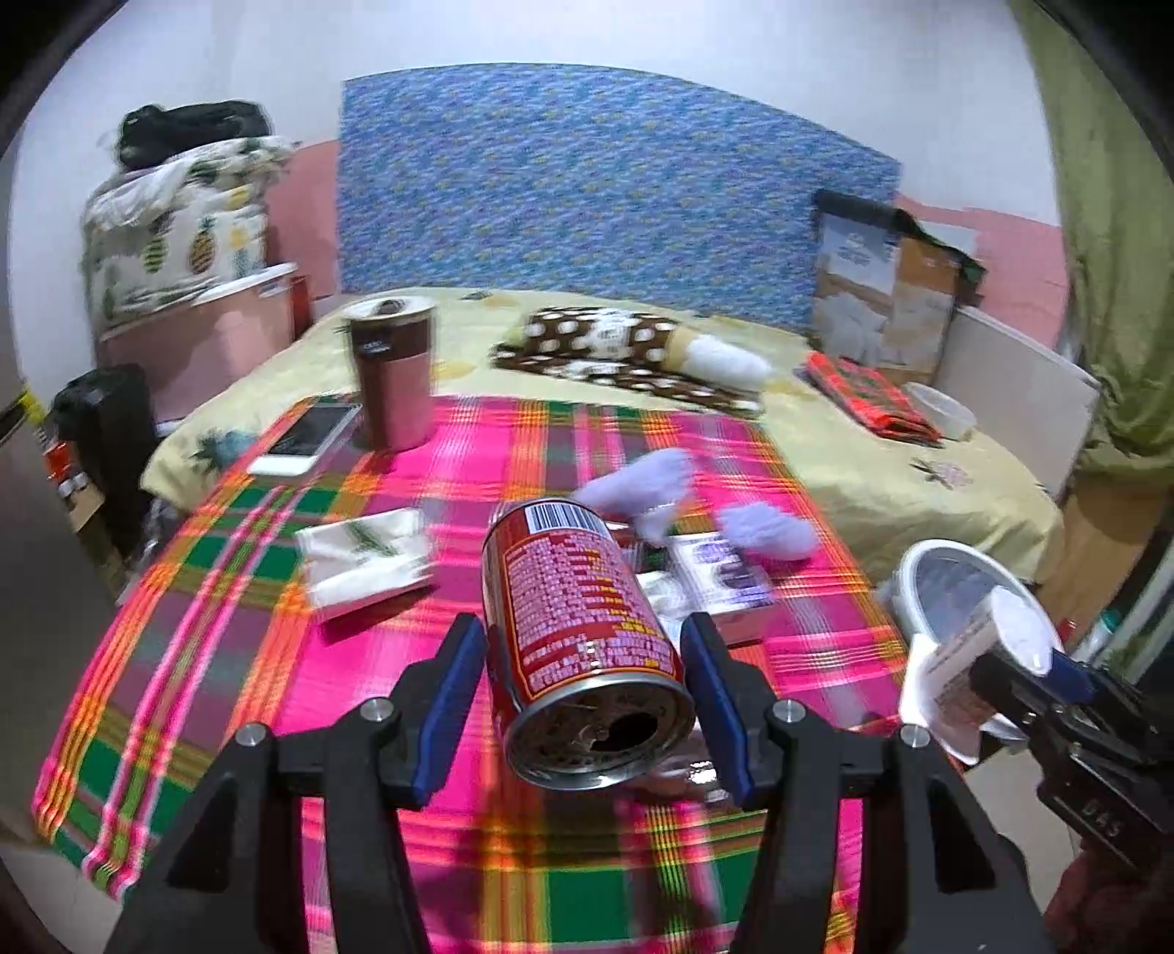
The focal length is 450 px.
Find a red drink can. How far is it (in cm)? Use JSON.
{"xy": [580, 632], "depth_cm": 9.3}
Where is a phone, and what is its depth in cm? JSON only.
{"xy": [308, 437], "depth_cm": 38.8}
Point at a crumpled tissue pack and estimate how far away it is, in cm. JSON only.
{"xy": [363, 562], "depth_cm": 24.1}
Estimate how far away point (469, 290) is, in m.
1.30
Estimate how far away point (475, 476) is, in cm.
38.5
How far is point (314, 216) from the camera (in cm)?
109.6
